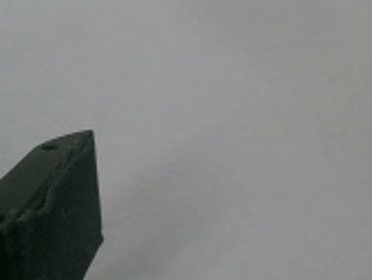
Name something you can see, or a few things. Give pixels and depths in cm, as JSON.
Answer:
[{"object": "bare white desk", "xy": [194, 56], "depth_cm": 21.2}]

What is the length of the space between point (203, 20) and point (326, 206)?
10.3cm

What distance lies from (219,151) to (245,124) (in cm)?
2.0

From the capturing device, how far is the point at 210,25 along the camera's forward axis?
0.749 ft

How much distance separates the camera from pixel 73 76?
18.2cm

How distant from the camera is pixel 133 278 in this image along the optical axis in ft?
0.481

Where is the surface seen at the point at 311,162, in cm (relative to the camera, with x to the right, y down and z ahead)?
(5.4, 1.0, 20.2)

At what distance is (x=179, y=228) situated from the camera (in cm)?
16.2

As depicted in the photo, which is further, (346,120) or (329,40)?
(329,40)

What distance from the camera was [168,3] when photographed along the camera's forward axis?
0.741 feet

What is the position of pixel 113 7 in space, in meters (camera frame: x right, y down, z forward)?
(-0.031, -0.057, 0.211)

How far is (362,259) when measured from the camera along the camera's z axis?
18.2 centimetres

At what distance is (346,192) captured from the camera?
0.199 meters

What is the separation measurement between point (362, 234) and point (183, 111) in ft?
0.289

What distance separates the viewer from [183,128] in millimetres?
187

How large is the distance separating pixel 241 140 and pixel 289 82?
1.95 inches

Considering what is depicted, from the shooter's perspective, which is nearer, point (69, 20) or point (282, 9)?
point (69, 20)

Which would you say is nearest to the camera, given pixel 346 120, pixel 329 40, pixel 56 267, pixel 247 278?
pixel 56 267
